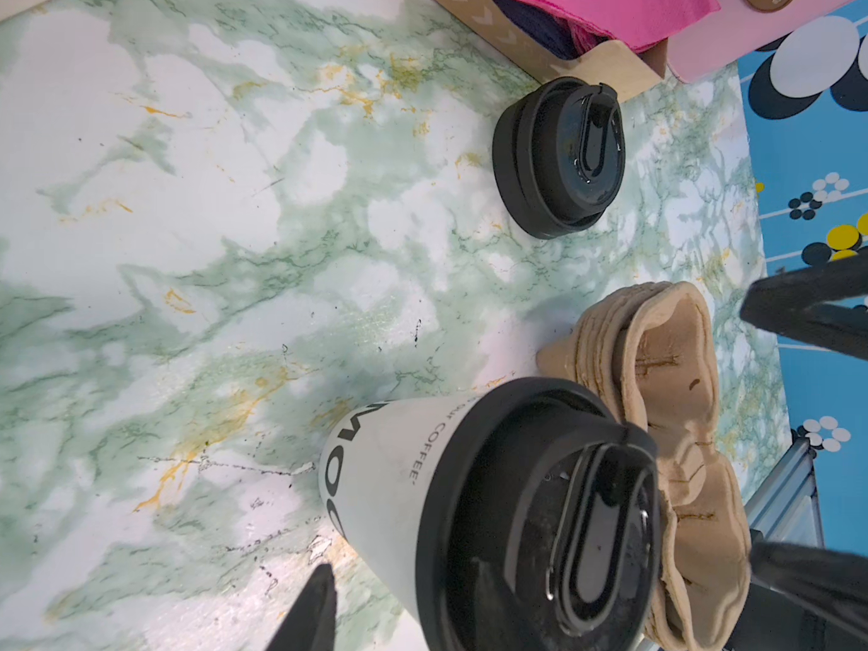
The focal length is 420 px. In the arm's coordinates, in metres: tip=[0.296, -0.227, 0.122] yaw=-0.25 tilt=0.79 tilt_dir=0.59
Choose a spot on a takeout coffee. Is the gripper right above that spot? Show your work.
Takeout coffee: at (382, 491)
Going straight down, the gripper lands at: (258, 487)
Offset right in the picture ≈ 0.016 m
Offset up in the picture ≈ 0.010 m
Picture right, in the arm's axes = (cos(yaw), sin(yaw)) = (cos(-0.25), sin(-0.25)) = (0.969, -0.247)
Picture up, in the arm's axes = (-sin(yaw), cos(yaw)) = (0.247, 0.969)
Move = offset right × picture right + offset up × picture up = 0.016 × (0.969, -0.247) + 0.010 × (0.247, 0.969) = (0.018, 0.006) m
New position = tip + move = (0.296, -0.227) + (0.018, 0.006) = (0.314, -0.221) m
Length of the move = √(0.018² + 0.006²) = 0.019 m
Lined up (within 0.02 m)? 0.019 < 0.02, so yes
